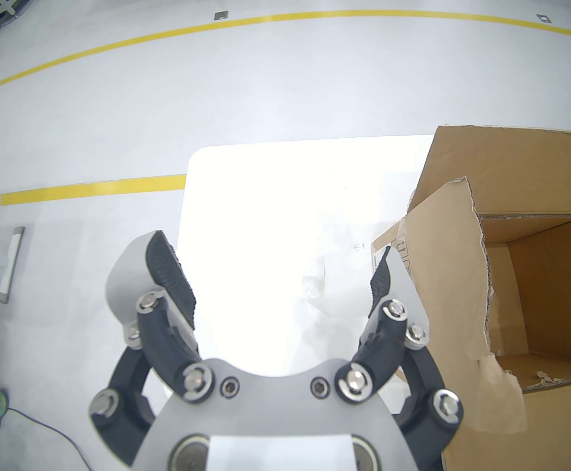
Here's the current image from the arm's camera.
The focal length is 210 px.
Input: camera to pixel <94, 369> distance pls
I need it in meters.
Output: 1.000 meters
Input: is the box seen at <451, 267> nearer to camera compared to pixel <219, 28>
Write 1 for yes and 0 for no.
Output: 1
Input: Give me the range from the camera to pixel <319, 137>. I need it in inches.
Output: 48.9 inches
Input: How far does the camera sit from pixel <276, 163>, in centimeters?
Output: 52.3 centimeters
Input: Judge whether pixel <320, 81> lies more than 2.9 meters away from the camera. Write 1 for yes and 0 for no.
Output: 0
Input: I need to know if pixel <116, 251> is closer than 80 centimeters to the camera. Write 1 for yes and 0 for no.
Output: 0
